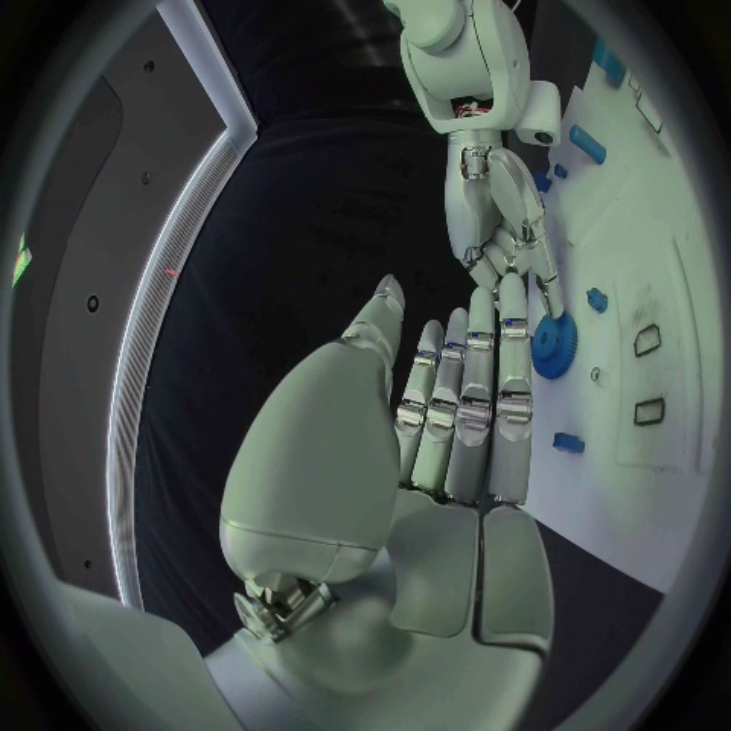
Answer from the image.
Query: Depth-wise, which is further back, the gear at (x=553, y=347) or pixel (x=373, y=245)?
Result: pixel (x=373, y=245)
Query: Depth-wise, which is further back, pixel (x=535, y=480) or pixel (x=227, y=450)?
Result: pixel (x=227, y=450)
Query: what is distance of pixel (x=328, y=284) to the camera
[millimeters] Just the number.
Result: 694
Query: How far off is the gear at (x=553, y=347) from pixel (x=373, y=245) (millimeters)? Just the number.
Result: 643
